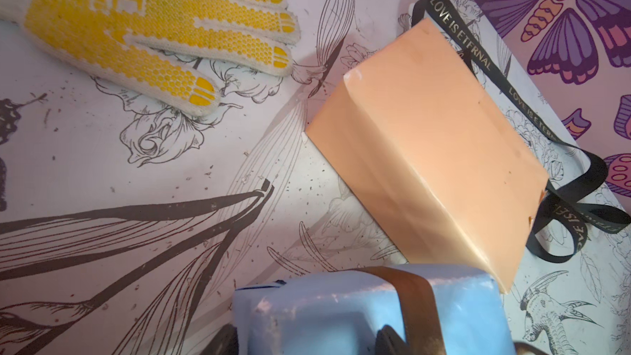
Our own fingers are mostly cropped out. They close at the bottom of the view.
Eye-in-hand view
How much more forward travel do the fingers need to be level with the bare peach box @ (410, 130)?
About 9.7 cm, forward only.
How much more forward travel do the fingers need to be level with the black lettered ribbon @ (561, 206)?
About 19.6 cm, forward only.
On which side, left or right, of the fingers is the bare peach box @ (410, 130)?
Should be right.
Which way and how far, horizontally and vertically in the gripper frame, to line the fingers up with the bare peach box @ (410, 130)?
Go 6.7 cm right and 5.8 cm up.
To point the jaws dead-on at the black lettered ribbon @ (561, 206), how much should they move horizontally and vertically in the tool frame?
It's 31.1 cm right and 4.6 cm down.
